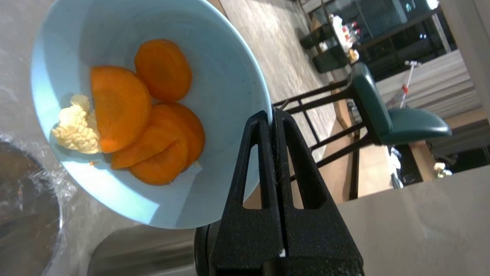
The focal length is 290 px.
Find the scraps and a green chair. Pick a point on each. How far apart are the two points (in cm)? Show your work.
Scraps: pixel (140, 112), depth ≈ 14.9 cm
Green chair: pixel (396, 121), depth ≈ 142.2 cm
Difference across the image ≈ 79.5 cm
Depth difference = 142.2 - 14.9 = 127.3 cm
Total distance = √(difference across the image² + depth difference²) = √(79.5² + 127.3²) = 150.1 cm
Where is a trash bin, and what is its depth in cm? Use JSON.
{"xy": [0, 209], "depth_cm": 33.2}
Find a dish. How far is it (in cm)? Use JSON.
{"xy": [97, 20], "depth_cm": 13.5}
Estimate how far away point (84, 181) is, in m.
0.148
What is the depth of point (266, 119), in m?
0.119
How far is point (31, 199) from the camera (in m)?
0.323
